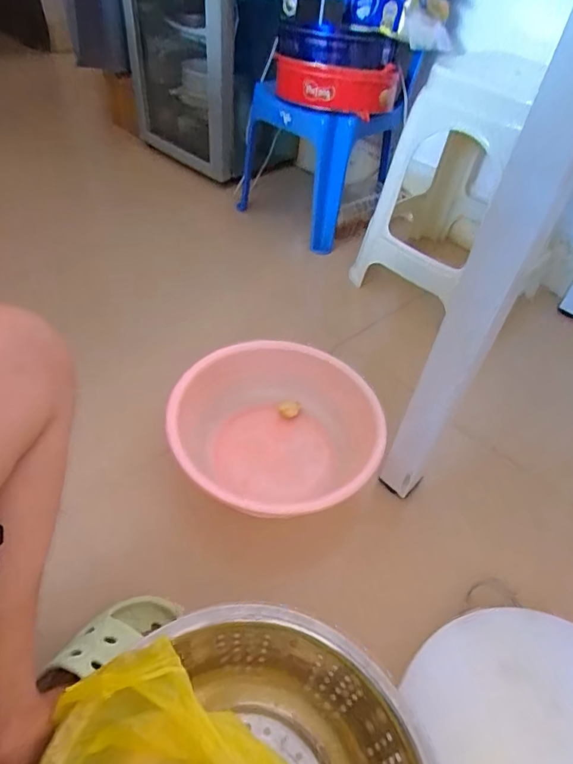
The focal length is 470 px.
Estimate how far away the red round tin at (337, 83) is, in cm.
105.0
